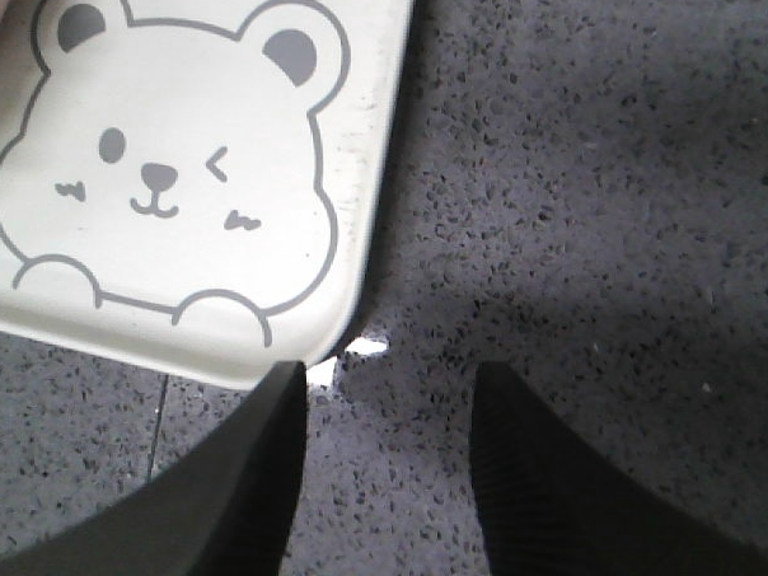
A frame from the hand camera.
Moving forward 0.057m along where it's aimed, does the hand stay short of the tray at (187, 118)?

Yes

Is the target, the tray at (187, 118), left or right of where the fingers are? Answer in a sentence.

The side of the gripper that the tray at (187, 118) is on is the left.

